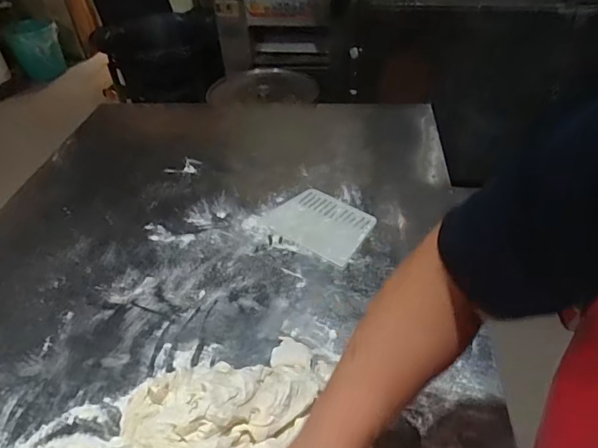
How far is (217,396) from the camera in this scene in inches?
16.91

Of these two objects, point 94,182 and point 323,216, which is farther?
point 94,182

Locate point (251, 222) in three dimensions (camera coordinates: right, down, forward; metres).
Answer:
(-0.075, -0.003, 0.734)

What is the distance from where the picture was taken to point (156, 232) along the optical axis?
72.5 cm

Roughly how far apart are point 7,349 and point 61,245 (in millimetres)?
176

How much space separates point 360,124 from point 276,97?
84.6cm

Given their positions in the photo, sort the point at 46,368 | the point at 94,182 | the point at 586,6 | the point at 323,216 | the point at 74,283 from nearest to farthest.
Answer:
1. the point at 46,368
2. the point at 74,283
3. the point at 323,216
4. the point at 94,182
5. the point at 586,6

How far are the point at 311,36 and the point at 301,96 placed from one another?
224mm

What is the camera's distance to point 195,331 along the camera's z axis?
0.584m

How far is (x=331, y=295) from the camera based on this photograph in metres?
0.609

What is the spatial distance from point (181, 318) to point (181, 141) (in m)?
0.425

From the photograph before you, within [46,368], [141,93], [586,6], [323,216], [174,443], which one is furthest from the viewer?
[141,93]

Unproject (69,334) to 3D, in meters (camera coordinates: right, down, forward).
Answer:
(-0.288, 0.139, 0.587)

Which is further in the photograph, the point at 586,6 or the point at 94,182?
the point at 586,6

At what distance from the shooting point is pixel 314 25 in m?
1.592

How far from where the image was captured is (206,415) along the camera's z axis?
0.418 metres

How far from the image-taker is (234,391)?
437 millimetres

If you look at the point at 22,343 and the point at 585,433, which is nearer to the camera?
the point at 585,433

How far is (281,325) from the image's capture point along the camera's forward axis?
1.913ft

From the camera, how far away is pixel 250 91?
1703 mm

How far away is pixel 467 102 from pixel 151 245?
968 millimetres

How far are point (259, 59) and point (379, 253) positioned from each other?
1.328 metres

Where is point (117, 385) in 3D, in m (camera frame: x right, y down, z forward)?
(-0.209, 0.185, 0.534)
